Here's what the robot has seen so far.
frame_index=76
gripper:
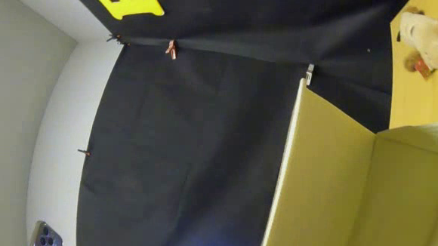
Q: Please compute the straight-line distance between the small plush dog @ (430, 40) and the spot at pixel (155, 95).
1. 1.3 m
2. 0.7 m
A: 1.
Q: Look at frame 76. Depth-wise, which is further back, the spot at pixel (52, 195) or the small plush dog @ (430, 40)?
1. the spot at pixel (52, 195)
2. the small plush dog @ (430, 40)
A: 1.
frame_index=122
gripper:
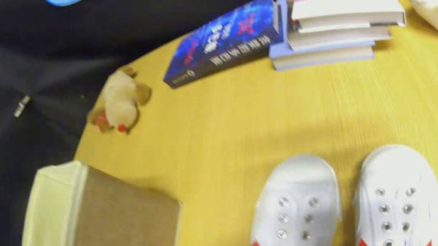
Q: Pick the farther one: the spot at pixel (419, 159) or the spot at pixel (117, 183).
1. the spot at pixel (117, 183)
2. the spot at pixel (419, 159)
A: 1.
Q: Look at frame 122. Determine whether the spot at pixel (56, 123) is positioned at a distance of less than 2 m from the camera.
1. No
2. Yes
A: 2.
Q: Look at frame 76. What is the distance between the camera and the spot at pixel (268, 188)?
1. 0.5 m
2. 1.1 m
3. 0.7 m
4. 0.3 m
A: 2.
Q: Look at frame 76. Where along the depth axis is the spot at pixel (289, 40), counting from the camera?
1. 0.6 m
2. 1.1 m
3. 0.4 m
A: 2.
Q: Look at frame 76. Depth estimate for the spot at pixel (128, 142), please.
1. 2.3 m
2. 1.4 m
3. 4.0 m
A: 2.
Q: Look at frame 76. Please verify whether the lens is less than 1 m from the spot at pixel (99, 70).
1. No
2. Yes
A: 1.
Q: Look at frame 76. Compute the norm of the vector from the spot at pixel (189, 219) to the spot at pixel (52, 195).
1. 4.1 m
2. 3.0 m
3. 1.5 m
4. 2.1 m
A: 3.
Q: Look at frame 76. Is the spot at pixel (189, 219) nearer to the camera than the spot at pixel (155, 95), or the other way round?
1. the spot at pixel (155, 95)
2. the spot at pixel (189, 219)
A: 2.
